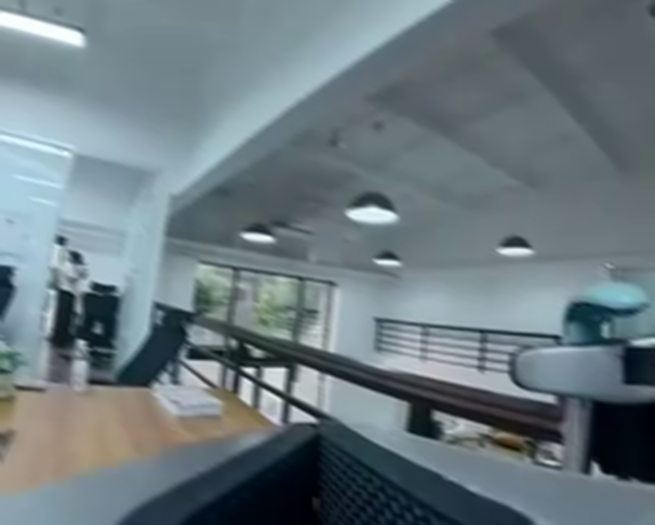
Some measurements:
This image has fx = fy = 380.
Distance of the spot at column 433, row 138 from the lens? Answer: 4.74m.
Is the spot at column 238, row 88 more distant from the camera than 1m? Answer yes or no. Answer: Yes.
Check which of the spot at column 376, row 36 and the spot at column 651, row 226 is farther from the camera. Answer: The spot at column 651, row 226.
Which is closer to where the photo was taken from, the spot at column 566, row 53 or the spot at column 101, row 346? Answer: The spot at column 566, row 53.
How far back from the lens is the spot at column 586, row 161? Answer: 4.79m.
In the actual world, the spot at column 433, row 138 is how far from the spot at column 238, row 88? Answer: 2.94m.
